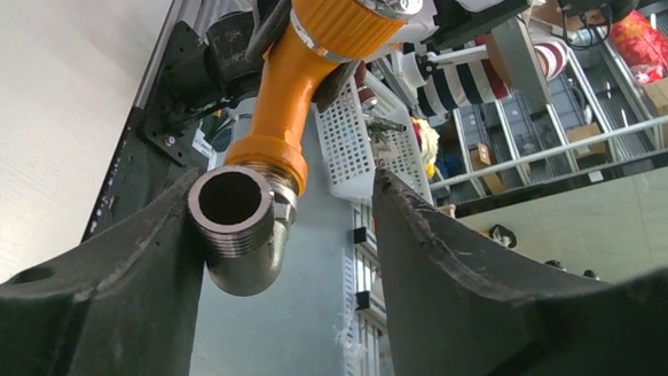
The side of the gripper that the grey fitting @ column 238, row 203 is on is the left.
